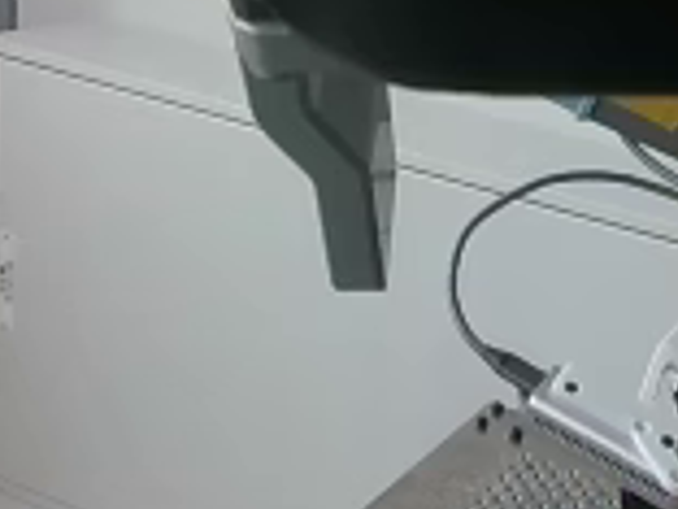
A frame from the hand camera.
- depth reading for the surface at [436, 385]: 5.4 feet
- the surface at [93, 506] depth (from camera): 6.7 feet
- distance from camera to the surface at [614, 376]: 5.0 feet
- the surface at [432, 280] camera range: 5.3 feet
- camera-to-surface at [197, 306] distance: 6.0 feet
